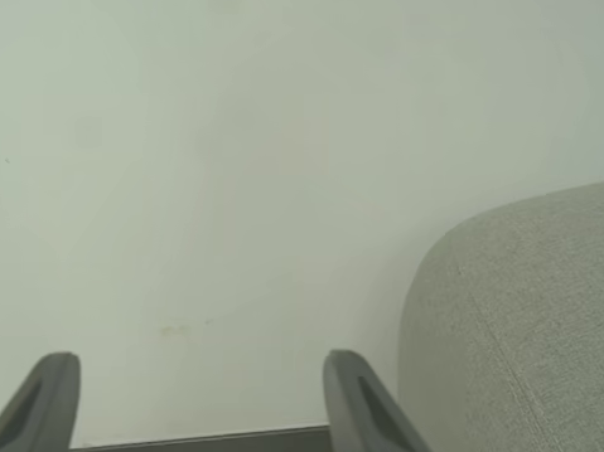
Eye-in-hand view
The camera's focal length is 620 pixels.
Is the spot at pixel x=555, y=116 in excess of 0.78 m from the lens? Write 1 for yes and 0 for no.
0
Is the spot at pixel x=518, y=53 in excess of 1 m from the lens? Write 1 for yes and 0 for no.
0
Is the spot at pixel x=402, y=86 in excess of 0.2 m from the lens? Write 1 for yes and 0 for no.
1
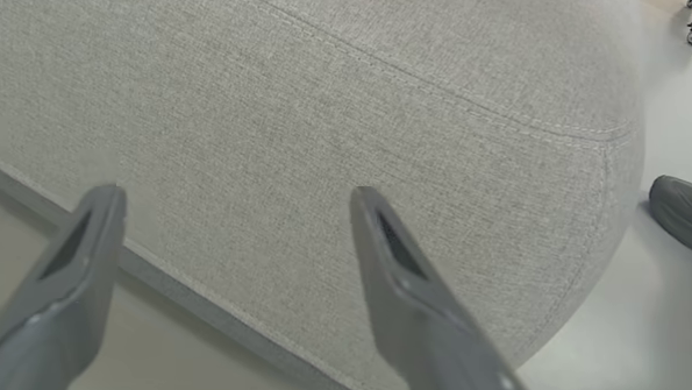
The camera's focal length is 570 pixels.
Is the spot at pixel x=654, y=342 in excess of 0.4 m from the lens? Write 1 for yes and 0 for no.
1
Is the spot at pixel x=627, y=378 in excess of 0.5 m from the lens? Write 1 for yes and 0 for no.
1
Is the spot at pixel x=672, y=37 in excess of 4 m from the lens? Write 1 for yes and 0 for no.
0
